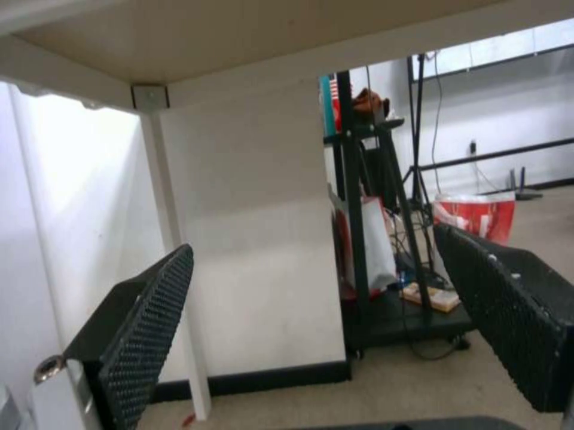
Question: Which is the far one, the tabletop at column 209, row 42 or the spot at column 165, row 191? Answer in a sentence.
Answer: Comparing the tabletop at column 209, row 42 with the spot at column 165, row 191, the object at greater depth is the spot at column 165, row 191.

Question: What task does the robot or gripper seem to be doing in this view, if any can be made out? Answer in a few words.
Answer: No clear task visible

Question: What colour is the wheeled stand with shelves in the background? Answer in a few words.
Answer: Black

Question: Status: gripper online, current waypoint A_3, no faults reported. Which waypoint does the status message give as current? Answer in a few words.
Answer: A_3

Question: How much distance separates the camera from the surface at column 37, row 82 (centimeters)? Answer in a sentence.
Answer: In camera coordinates, the surface at column 37, row 82 has a depth of 44.3 centimetres.

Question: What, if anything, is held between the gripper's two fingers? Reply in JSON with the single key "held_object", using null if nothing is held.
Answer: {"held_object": null}

